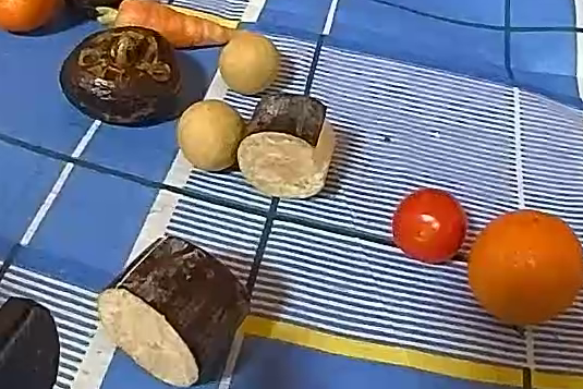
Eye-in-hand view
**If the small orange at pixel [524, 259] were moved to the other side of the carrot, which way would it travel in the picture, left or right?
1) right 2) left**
2) left

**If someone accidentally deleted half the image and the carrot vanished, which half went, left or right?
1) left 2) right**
1) left

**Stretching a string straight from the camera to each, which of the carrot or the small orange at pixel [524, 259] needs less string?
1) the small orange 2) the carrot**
1) the small orange

